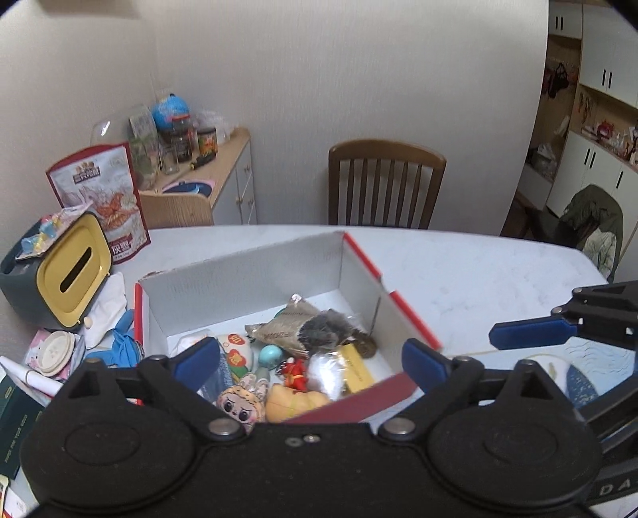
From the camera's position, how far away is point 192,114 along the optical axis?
932mm

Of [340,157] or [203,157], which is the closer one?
[203,157]

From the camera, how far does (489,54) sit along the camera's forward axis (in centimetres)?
81.4

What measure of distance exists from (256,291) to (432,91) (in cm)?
108.4

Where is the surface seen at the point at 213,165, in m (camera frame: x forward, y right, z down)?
(0.813, -0.298, -0.320)

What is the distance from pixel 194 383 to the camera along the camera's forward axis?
0.377ft

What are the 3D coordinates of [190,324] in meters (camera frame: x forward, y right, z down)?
(0.392, -0.174, 0.073)

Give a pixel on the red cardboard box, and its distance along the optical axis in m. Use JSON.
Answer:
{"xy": [361, 255], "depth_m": 0.371}

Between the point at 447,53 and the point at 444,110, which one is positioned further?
the point at 444,110

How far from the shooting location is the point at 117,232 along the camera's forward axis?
0.476m

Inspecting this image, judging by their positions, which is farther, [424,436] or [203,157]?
[203,157]

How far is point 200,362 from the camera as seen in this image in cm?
12.2

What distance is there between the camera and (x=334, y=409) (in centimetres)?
23.4

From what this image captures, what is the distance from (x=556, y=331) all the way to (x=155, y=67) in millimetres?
1290

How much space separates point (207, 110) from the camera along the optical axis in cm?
97.6

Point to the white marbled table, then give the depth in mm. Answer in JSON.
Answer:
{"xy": [477, 270], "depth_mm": 519}

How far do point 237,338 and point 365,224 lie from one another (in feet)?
3.244

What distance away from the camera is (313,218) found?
52.79 inches

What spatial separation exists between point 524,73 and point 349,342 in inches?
55.19
